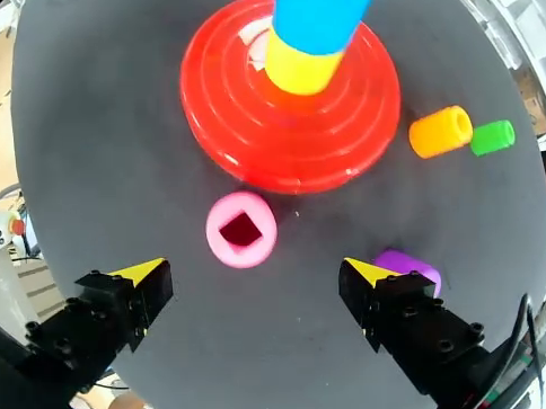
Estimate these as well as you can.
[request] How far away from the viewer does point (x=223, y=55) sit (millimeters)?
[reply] 138 millimeters
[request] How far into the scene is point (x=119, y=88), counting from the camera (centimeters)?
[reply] 15.5 centimeters
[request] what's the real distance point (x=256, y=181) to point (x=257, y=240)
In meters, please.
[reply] 0.051 meters
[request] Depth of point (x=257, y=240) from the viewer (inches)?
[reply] 4.6 inches
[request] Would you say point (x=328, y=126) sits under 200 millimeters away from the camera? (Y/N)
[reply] Y
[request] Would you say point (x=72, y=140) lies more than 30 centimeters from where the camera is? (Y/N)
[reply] N
